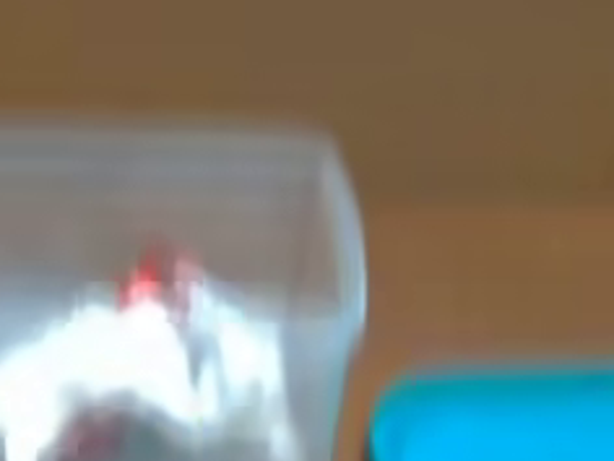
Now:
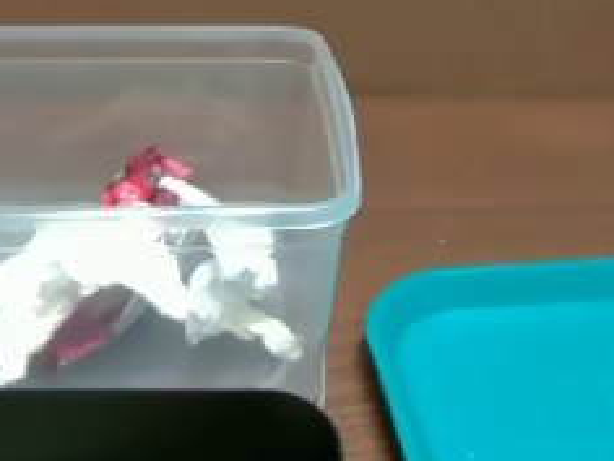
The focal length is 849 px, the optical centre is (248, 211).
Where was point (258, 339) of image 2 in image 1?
[264, 445]
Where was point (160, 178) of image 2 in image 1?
[171, 279]
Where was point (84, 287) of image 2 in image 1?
[95, 389]
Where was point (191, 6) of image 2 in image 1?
[204, 106]
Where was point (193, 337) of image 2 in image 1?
[200, 440]
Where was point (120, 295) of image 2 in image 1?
[129, 397]
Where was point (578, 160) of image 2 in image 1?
[580, 265]
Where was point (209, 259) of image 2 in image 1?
[216, 359]
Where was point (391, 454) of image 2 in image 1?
out of view
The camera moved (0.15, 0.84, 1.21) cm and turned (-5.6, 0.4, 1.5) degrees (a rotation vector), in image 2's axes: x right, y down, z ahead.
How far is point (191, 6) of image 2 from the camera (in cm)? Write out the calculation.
Same point in image 1: (204, 106)
Lens distortion: small
With the camera's turn undone = (204, 106) rotated by (5.6, -0.4, -1.5) degrees = (193, 22)
Shift in y = 22 − 6 = 16 px
Pixels from centre = 22 − 211 = -189 px
Depth = (focal length × move down − pixels from centre × move ahead) ÷ shift = (849 × 0.84 − (-189) × 1.21) ÷ 16 = (713.16 − (-228.69)) ÷ 16 = 941.85 ÷ 16 = 58.9 cm
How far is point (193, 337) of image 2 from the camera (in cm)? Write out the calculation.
Same point in image 1: (200, 440)
Lens distortion: small
With the camera's turn undone = (200, 440) rotated by (5.6, -0.4, -1.5) degrees = (200, 354)
Shift in y = 354 − 337 = 17 px
Pixels from centre = 354 − 211 = 143 px
Depth = (focal length × move down − pixels from centre × move ahead) ÷ shift = (849 × 0.84 − 143 × 1.21) ÷ 17 = (713.16 − 173.03) ÷ 17 = 540.13 ÷ 17 = 31.8 cm
